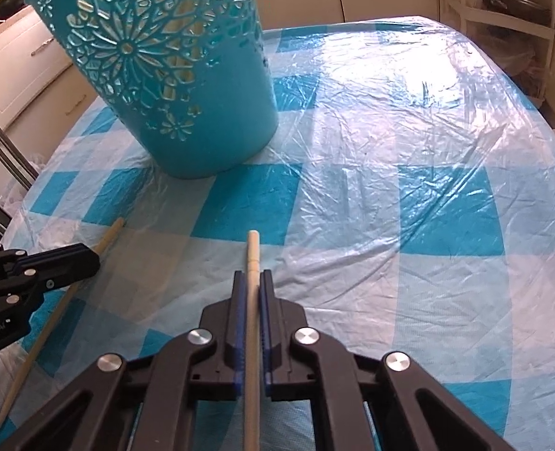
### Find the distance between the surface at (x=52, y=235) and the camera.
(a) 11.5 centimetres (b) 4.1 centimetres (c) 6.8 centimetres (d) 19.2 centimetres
(d)

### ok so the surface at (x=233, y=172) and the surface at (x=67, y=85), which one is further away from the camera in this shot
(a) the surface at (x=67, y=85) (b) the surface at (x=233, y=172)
(a)

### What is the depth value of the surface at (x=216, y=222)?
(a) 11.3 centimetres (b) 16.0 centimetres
(b)

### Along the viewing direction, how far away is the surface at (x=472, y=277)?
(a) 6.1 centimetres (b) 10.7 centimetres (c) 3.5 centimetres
(b)

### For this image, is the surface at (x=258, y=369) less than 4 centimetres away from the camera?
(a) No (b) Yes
(a)

